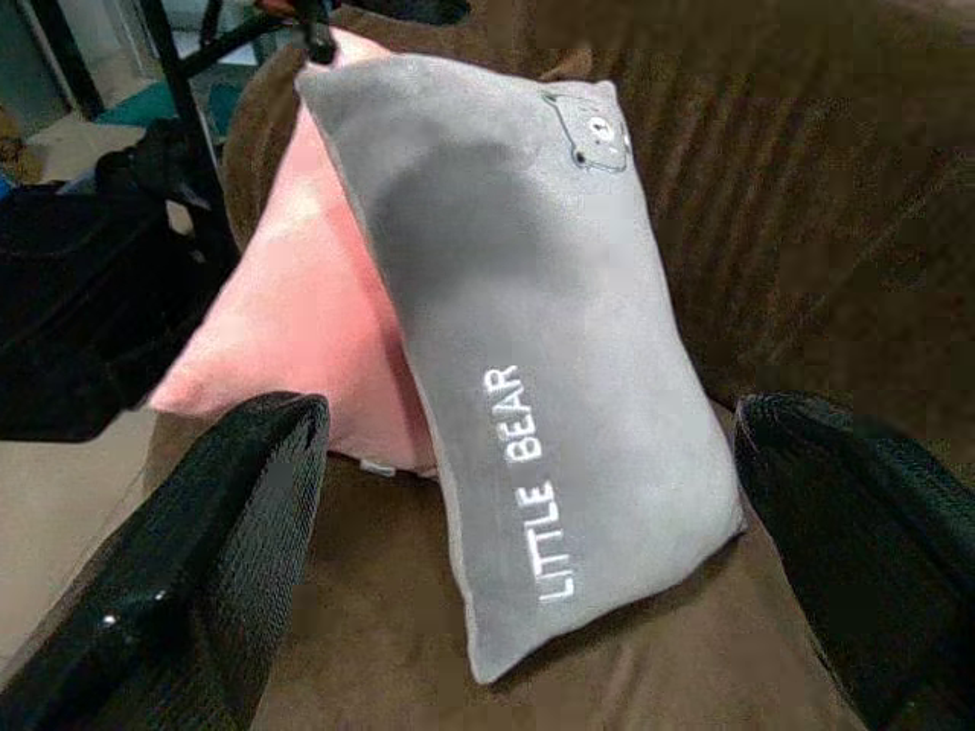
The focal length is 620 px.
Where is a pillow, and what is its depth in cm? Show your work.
Location: (584, 460)
Opposite edges: (452, 63), (615, 607)
Apparent size = √((615 − 452)² + (607 − 63)²) = 568 px
Actual size ≈ 31.6 cm
Distance from the camera = focal length × actual size ÷ apparent size = 620 × 31.6 ÷ 568 = 34.5 cm
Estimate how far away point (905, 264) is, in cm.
43.4
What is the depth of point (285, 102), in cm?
62.3
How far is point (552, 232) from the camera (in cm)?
35.3
